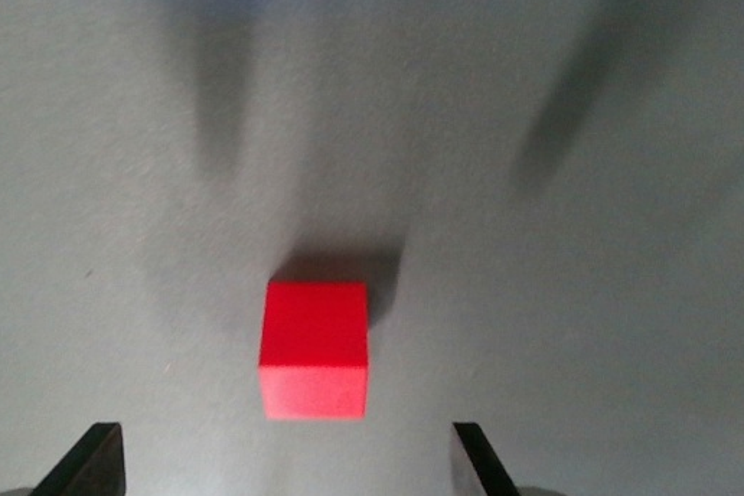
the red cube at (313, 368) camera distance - 17.5 centimeters
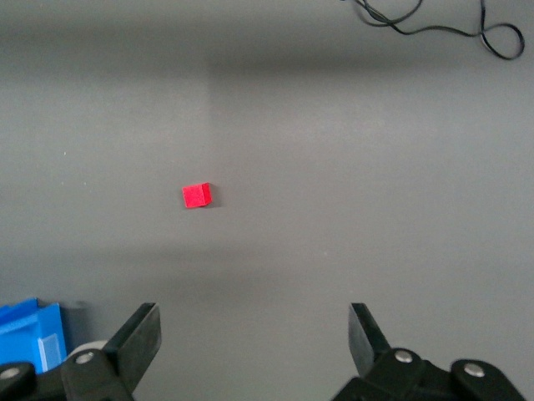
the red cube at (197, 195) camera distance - 55.4 centimeters
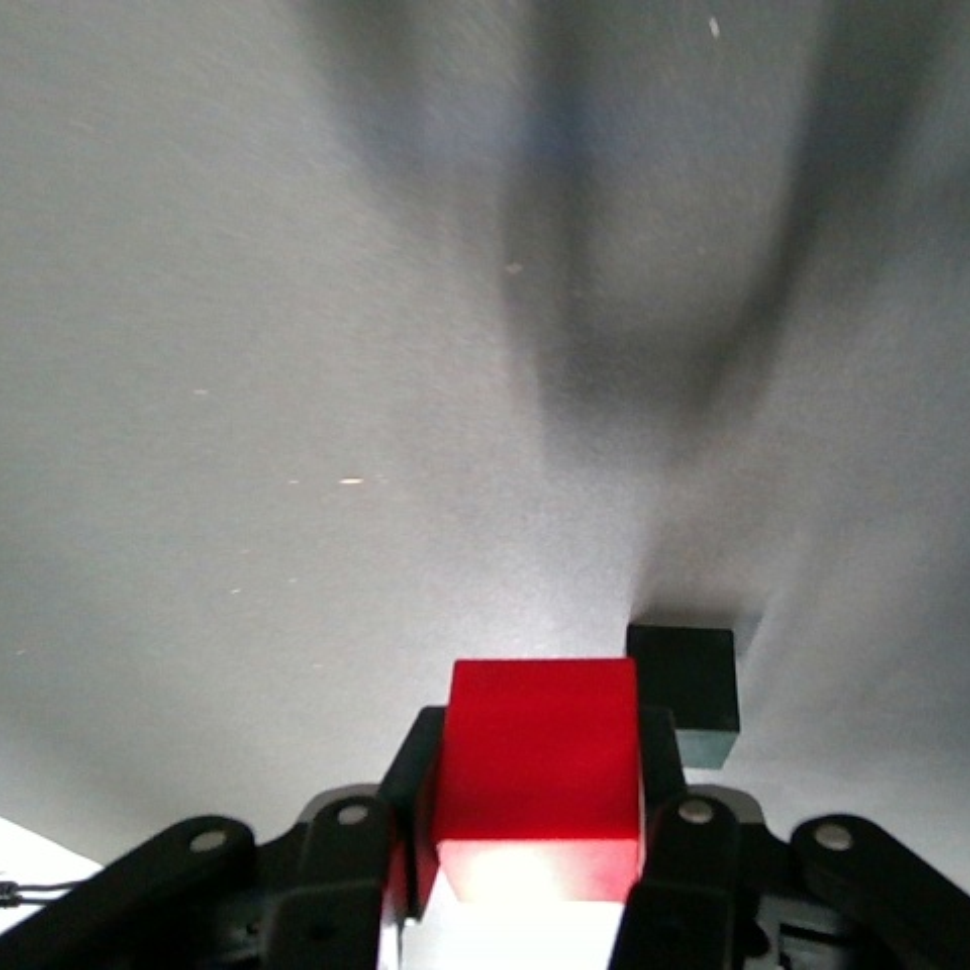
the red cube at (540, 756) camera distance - 13.2 centimeters
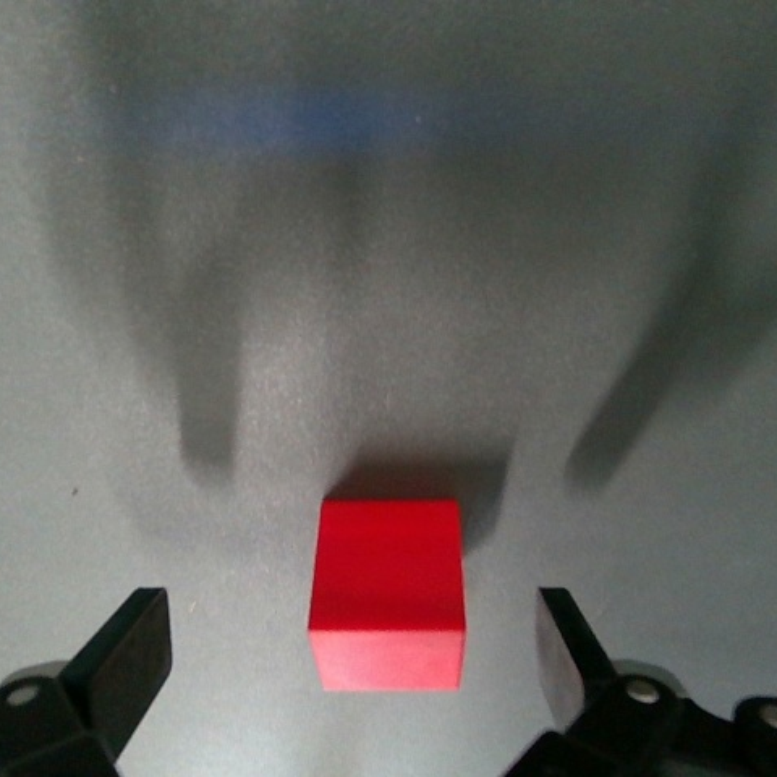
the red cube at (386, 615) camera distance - 13.6 centimeters
